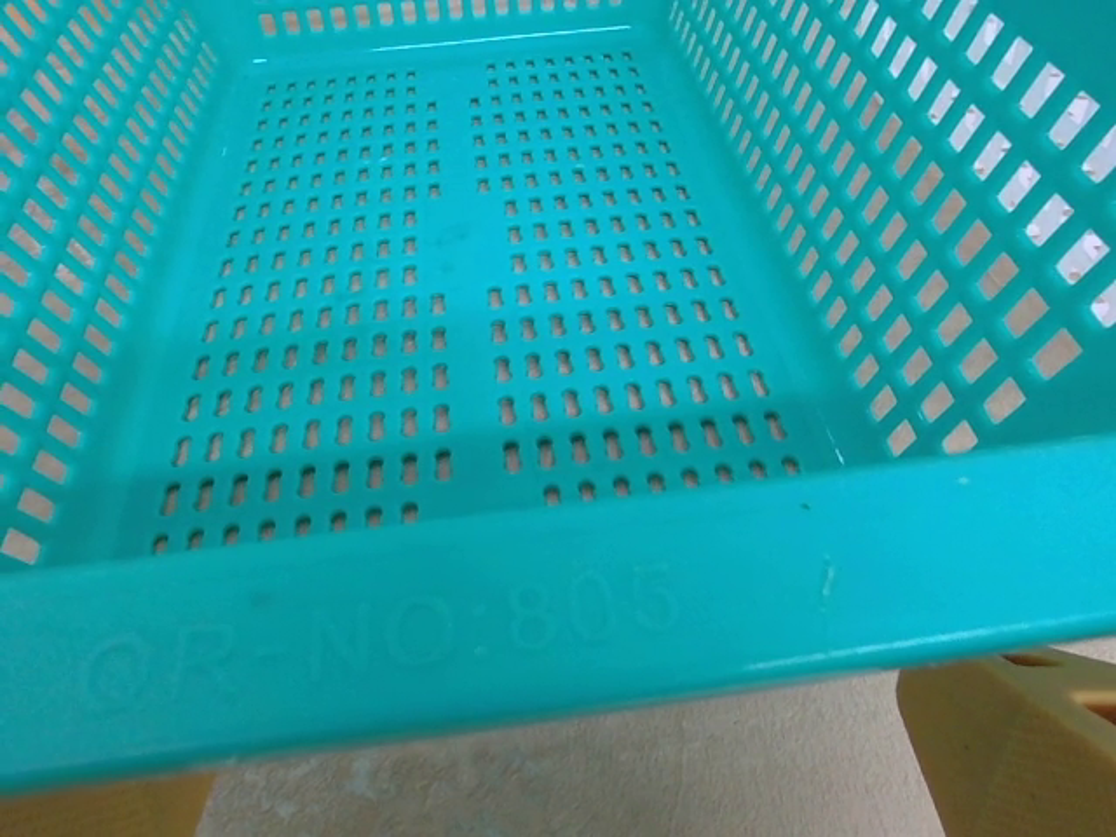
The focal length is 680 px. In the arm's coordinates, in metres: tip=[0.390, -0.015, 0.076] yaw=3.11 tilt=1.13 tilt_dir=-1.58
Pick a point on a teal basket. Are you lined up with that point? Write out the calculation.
Teal basket: at (490, 361)
Spot straight below the gripper: (556, 662)
Error right in the picture ≈ -0.022 m
Error up in the picture ≈ 0.108 m
Picture right, in the arm's axes = (cos(yaw), sin(yaw)) = (cos(3.11), sin(3.11)) = (-1.000, 0.032)
Picture up, in the arm's axes = (-sin(yaw), cos(yaw)) = (-0.032, -1.000)
Move = error right × picture right + error up × picture up = -0.022 × (-1.000, 0.032) + 0.108 × (-0.032, -1.000) = (0.019, -0.109) m
New position = tip + move = (0.390, -0.015) + (0.019, -0.109) = (0.409, -0.124) m
Length of the move = √(0.019² + (-0.109)²) = 0.111 m
Lined up (within 0.02 m)? 0.111 ≥ 0.02, so no
